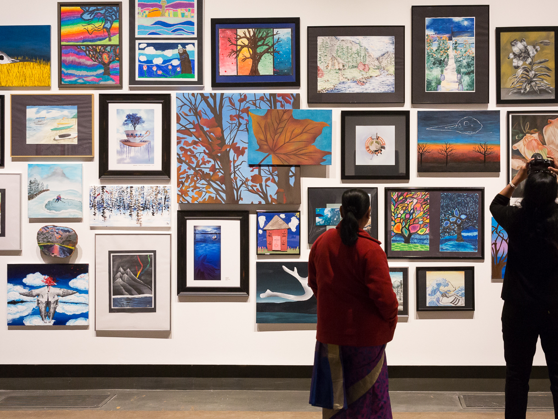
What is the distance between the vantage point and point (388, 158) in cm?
489

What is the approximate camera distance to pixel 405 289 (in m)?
4.85

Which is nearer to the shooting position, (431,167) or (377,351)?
(377,351)

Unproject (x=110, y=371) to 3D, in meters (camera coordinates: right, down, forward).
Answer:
(-1.44, 1.39, 4.99)

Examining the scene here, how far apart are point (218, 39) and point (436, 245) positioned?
2518 mm

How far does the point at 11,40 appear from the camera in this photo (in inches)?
200

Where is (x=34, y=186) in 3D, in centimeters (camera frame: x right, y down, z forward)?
(-208, -19, 505)

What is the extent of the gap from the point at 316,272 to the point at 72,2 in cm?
338

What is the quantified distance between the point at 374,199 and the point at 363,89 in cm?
92

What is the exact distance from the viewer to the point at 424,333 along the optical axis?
191 inches

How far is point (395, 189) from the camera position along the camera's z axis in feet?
16.1

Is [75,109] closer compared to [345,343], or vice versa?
[345,343]

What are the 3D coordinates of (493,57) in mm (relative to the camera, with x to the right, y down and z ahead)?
(1795, -1267, 4889)

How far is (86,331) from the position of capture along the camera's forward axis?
5008 millimetres

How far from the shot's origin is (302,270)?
16.1 ft

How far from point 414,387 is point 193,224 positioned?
231 cm

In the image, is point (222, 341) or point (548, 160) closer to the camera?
point (548, 160)

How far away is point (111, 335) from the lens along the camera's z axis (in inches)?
197

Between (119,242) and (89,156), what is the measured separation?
0.78 meters

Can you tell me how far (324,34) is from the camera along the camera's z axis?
494cm

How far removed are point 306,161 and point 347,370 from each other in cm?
216
